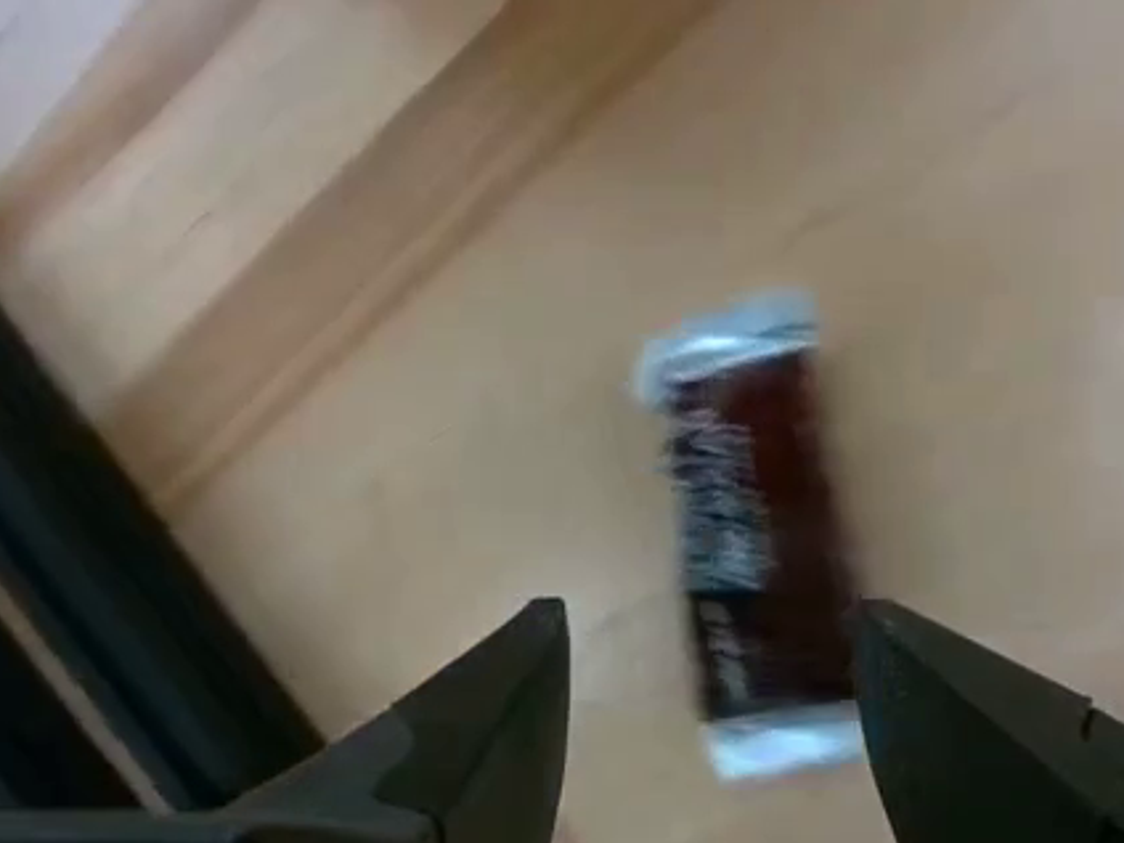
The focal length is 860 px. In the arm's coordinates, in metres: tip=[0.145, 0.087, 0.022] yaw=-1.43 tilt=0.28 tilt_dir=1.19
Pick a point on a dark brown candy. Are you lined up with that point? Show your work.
Dark brown candy: at (748, 560)
Going straight down, the gripper lands at: (736, 583)
Offset right in the picture ≈ 0.002 m
Offset up in the picture ≈ 0.004 m
Picture right, in the arm's axes = (cos(yaw), sin(yaw)) = (cos(-1.43), sin(-1.43)) = (0.140, -0.990)
Picture up, in the arm's axes = (-sin(yaw), cos(yaw)) = (0.990, 0.140)
Move = offset right × picture right + offset up × picture up = 0.002 × (0.140, -0.990) + 0.004 × (0.990, 0.140) = (0.004, -0.001) m
Goal = tip + move = (0.145, 0.087) + (0.004, -0.001) = (0.149, 0.086) m
Distance to move = √(0.004² + (-0.001)²) = 0.004 m
Lined up (within 0.02 m)? 0.004 < 0.02, so yes
